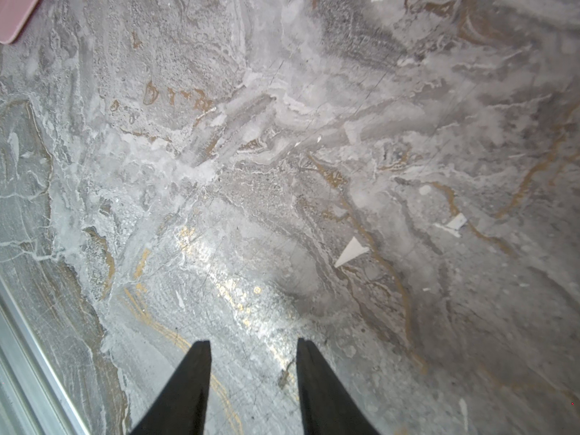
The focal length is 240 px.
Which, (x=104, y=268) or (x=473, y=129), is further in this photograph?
(x=104, y=268)

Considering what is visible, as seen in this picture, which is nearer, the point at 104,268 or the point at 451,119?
the point at 451,119

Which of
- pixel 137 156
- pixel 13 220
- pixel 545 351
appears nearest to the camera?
pixel 545 351

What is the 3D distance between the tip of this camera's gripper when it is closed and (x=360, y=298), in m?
0.068

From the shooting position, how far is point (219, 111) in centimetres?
15.6

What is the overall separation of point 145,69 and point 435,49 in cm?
18.6

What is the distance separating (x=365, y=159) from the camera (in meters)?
0.141

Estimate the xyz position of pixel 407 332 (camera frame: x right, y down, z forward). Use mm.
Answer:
(59, 55, 135)

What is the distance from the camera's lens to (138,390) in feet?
0.524

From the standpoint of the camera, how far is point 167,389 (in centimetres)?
6.5

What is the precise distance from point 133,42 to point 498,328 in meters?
0.280

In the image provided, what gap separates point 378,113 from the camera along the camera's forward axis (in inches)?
5.53

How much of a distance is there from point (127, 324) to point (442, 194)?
213 millimetres

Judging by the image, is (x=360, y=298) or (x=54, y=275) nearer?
(x=360, y=298)

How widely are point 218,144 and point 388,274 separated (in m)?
0.124

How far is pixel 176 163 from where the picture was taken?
16.0 centimetres

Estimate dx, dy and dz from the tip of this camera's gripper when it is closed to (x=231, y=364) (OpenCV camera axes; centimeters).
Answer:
(-2.4, 3.7, 5.5)

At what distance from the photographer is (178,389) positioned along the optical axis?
0.214 ft

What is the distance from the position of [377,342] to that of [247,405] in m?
0.086

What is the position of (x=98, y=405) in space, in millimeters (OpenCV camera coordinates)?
(-144, 132, 165)

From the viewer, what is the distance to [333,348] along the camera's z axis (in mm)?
140

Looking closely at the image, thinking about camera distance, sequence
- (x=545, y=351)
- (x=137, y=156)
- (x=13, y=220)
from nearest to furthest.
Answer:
(x=545, y=351) → (x=137, y=156) → (x=13, y=220)

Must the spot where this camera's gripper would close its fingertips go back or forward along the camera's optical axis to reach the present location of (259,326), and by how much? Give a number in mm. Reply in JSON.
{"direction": "forward", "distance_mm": 53}

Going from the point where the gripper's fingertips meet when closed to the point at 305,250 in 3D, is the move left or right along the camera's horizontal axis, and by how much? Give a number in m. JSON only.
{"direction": "right", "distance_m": 0.021}

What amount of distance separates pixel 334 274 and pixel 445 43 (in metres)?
0.125

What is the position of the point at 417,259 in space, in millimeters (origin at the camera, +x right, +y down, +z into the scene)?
(64, 20, 136)

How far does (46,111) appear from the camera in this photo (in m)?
0.183
